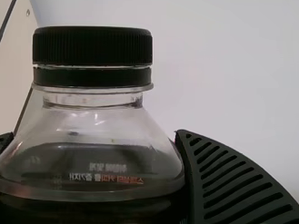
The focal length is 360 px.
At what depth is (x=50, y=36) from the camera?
9.6 centimetres

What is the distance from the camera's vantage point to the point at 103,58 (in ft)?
0.316

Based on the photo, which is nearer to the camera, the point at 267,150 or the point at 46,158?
the point at 46,158

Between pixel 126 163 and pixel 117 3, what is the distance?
0.619 m

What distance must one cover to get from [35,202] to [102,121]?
0.029 m

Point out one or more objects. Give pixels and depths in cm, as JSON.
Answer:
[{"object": "bottle", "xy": [95, 133], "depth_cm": 9.9}]

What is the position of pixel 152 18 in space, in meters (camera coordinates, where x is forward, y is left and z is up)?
(0.692, -0.004, 0.179)

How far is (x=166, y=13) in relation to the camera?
0.678 m

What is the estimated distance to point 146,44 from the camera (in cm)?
10.4

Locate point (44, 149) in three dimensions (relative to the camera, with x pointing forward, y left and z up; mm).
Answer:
(95, 29, -10)

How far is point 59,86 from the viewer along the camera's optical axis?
98mm

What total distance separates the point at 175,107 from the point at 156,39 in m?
0.239

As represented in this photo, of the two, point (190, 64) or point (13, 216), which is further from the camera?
point (190, 64)

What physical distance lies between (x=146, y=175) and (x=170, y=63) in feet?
2.300

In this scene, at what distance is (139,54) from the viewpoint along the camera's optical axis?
102 mm

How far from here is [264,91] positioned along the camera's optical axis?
0.811 metres

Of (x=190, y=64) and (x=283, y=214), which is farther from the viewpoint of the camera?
(x=190, y=64)

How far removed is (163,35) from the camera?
2.361ft
